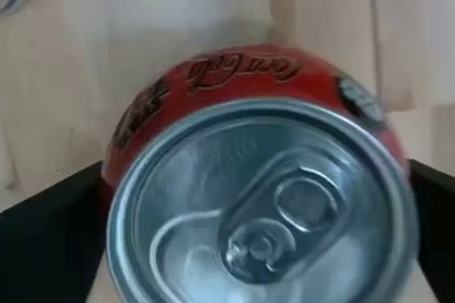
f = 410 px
lateral correction for the upright red can: left: 0.005 meters
camera-to-upright red can distance: 0.069 meters
